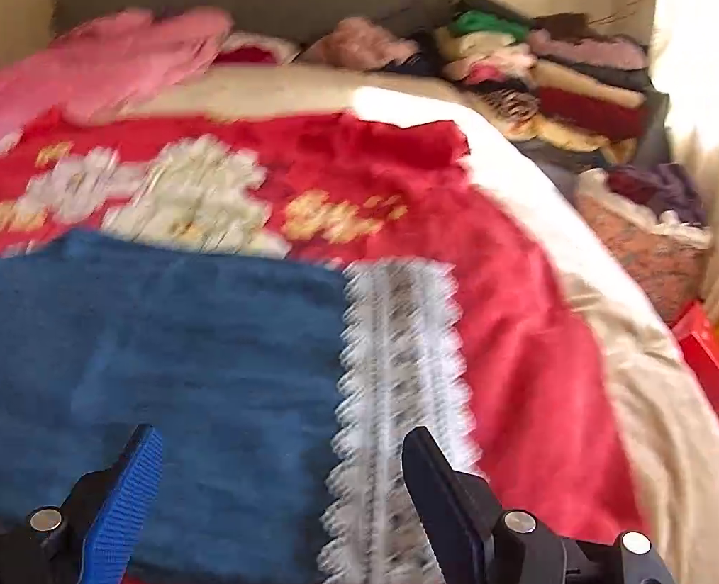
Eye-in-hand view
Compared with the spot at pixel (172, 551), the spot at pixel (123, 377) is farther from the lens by 6.5 cm.
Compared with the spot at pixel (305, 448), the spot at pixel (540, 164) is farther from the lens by 136.9 cm.
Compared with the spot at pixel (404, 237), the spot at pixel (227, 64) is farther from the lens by 119.9 cm.
